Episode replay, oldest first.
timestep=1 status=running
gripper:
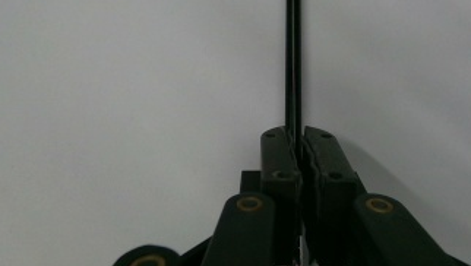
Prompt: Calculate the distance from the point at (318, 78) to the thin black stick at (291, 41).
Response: 0.018 metres

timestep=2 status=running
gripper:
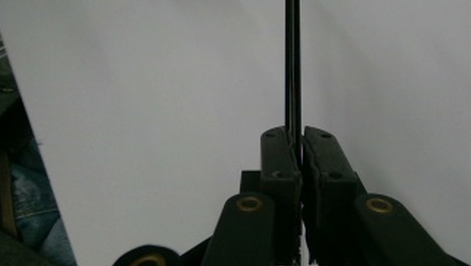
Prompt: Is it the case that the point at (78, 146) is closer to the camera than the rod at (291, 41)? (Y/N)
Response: N

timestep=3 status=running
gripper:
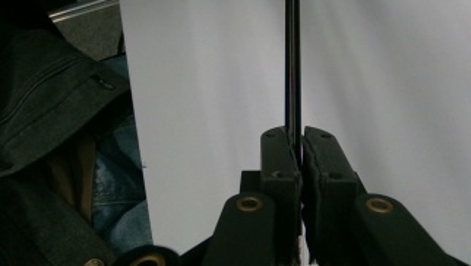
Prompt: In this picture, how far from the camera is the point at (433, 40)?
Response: 0.203 metres

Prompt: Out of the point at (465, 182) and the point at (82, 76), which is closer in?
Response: the point at (465, 182)

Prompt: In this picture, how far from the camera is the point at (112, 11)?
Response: 1.005 metres

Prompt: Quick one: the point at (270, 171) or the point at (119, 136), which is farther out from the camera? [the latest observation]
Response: the point at (119, 136)

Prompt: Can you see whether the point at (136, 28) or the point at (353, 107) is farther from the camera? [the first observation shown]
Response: the point at (136, 28)

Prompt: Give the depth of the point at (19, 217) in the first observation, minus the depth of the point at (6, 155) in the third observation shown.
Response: -0.143 metres

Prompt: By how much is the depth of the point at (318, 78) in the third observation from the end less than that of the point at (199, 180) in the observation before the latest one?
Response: 0.059 metres

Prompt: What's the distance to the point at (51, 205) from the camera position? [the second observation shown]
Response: 0.297 metres

